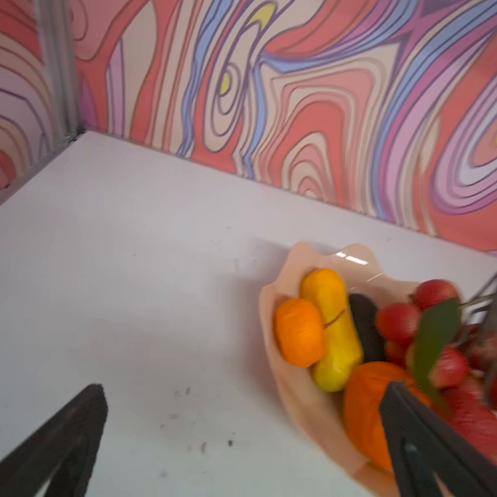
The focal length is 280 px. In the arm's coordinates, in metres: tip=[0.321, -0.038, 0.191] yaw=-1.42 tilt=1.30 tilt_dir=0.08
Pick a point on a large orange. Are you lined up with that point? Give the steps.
Large orange: pixel (373, 375)
Spot straight below the gripper: (172, 495)
Error right in the image ≈ 0.158 m
Error up in the image ≈ 0.072 m
Image right, in the arm's axes = (cos(yaw), sin(yaw)) = (cos(-1.42), sin(-1.42)) = (0.150, -0.989)
Image up, in the arm's axes = (-sin(yaw), cos(yaw)) = (0.989, 0.150)
Move = error right · image right + error up · image up = 0.158 · (0.150, -0.989) + 0.072 · (0.989, 0.150) = (0.095, -0.145) m
New position = tip + move = (0.321, -0.038) + (0.095, -0.145) = (0.416, -0.183) m
Length of the move = √(0.095² + (-0.145)²) = 0.173 m
Lined up (within 0.02 m)? 0.173 ≥ 0.02, so no
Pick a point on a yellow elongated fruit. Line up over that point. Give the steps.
Yellow elongated fruit: pixel (323, 288)
Spot straight below the gripper: (172, 495)
Error right in the image ≈ 0.133 m
Error up in the image ≈ 0.161 m
Image right, in the arm's axes = (cos(yaw), sin(yaw)) = (cos(-1.42), sin(-1.42)) = (0.150, -0.989)
Image up, in the arm's axes = (-sin(yaw), cos(yaw)) = (0.989, 0.150)
Move = error right · image right + error up · image up = 0.133 · (0.150, -0.989) + 0.161 · (0.989, 0.150) = (0.179, -0.107) m
New position = tip + move = (0.321, -0.038) + (0.179, -0.107) = (0.500, -0.145) m
Length of the move = √(0.179² + (-0.107)²) = 0.209 m
Lined up to begin with (within 0.02 m)? 0.209 ≥ 0.02, so no
